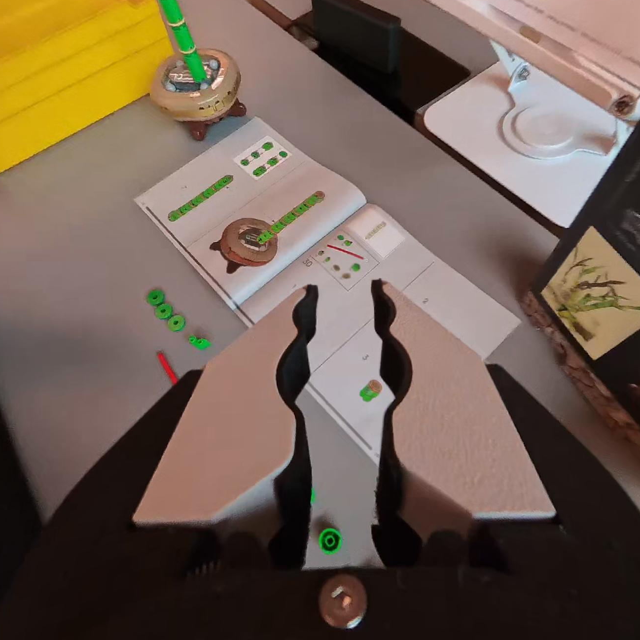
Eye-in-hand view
- The spot at (560, 175) closer than the spot at (25, 219)?
A: Yes B: No
- A
- In this photo, does the spot at (588, 30) lie less than 100 millimeters from the point the shot was taken from?
A: Yes B: No
- B
- Depth ordering question: the spot at (342, 158) in front of the spot at (39, 13) relative to the camera?
A: No B: Yes
- B
- How far does the camera sit from the spot at (236, 174)?
A: 1814 millimeters B: 459 millimeters C: 231 millimeters D: 912 millimeters
- B
- How much distance separates the camera from the spot at (613, 428)?
A: 284 millimeters B: 471 millimeters
- A
